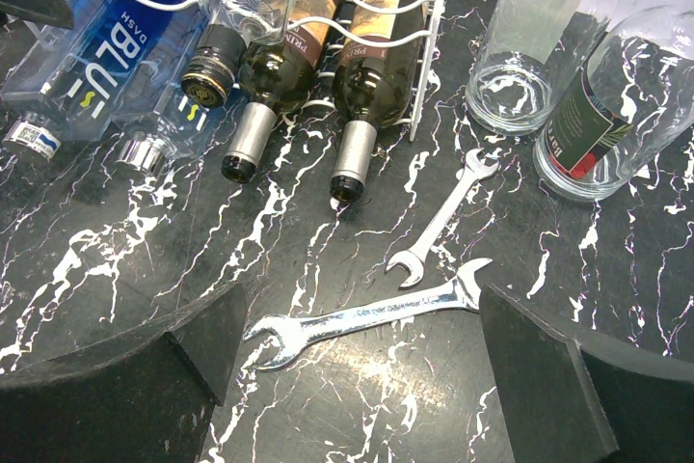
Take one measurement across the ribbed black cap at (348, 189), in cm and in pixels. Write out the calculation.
True size ≈ 2.6 cm
Opposite edges: (331, 185), (361, 193)
Size in the image = √((361 - 331)² + (193 - 185)²) = 31 px
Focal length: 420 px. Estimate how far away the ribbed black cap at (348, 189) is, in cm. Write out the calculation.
Distance = focal length · true size / size in the image = 420 · 2.6 / 31 = 35.2 cm
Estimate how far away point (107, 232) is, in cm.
36.7
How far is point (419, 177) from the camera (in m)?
0.41
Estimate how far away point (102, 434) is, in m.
0.07
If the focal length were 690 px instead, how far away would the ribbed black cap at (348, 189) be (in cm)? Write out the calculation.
Distance = focal length · true size / size in the image = 690 · 2.6 / 31 = 57.9 cm
